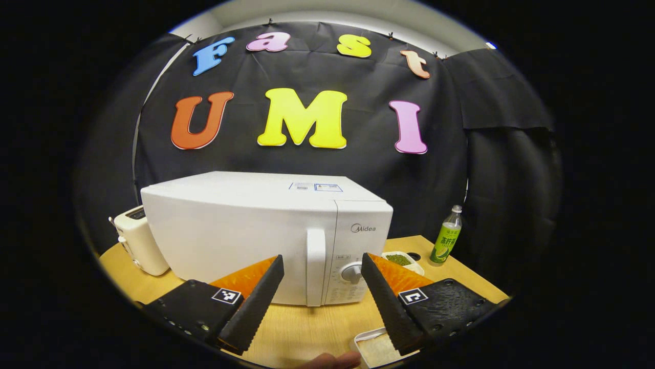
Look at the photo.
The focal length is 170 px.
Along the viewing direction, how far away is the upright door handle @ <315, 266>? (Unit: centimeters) Maybe 17 cm.
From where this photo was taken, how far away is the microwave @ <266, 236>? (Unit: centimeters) Approximately 17 cm.
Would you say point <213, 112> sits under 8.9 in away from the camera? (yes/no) no
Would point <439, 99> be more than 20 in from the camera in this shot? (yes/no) yes
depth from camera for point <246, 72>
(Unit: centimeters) 50 cm from the camera.
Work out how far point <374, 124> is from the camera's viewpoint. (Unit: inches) It's 23 in away.
